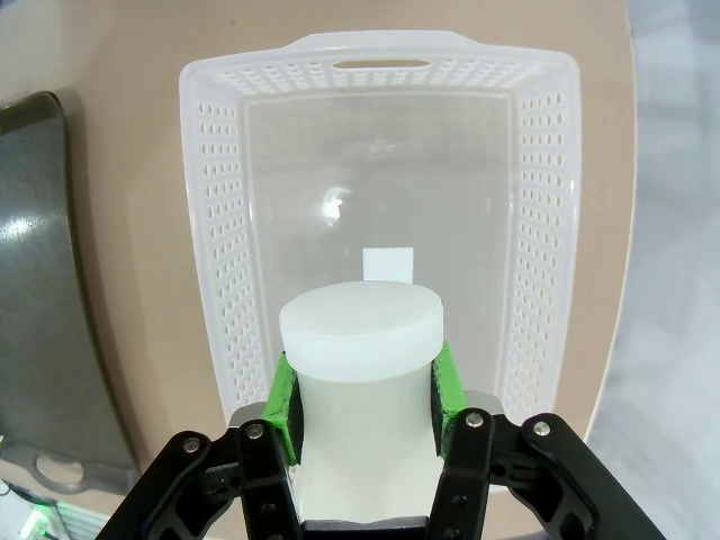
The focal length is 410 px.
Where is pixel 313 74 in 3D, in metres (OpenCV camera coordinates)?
(-0.027, -0.116, 0.210)

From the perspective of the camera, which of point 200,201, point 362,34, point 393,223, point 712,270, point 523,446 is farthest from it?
point 712,270

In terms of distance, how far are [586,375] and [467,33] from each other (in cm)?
29.4

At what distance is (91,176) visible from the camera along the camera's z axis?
10.44 inches

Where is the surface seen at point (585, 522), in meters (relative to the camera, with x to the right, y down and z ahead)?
(0.052, 0.056, 0.072)

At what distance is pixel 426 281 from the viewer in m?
0.29

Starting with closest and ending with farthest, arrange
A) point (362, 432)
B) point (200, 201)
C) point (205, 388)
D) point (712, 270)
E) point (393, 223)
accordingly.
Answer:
1. point (362, 432)
2. point (200, 201)
3. point (393, 223)
4. point (205, 388)
5. point (712, 270)

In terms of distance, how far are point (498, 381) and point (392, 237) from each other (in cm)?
14.7

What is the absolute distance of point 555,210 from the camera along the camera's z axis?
0.714 feet

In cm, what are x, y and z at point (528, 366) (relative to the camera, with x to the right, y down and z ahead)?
(11.5, 5.9, 26.3)

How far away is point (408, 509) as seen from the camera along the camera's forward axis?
0.436 ft

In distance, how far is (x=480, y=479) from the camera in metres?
0.08

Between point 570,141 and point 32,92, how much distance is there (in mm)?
409

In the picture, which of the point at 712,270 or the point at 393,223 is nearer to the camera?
the point at 393,223

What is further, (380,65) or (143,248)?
(143,248)

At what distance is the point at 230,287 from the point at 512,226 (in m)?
0.20

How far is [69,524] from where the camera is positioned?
0.59 m

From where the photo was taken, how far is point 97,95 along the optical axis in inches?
9.71

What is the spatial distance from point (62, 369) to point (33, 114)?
23.5 centimetres

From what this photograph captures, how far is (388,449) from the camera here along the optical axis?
127mm

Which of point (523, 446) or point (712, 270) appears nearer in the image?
point (523, 446)

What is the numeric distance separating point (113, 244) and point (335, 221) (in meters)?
0.18

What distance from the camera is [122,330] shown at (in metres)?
0.30
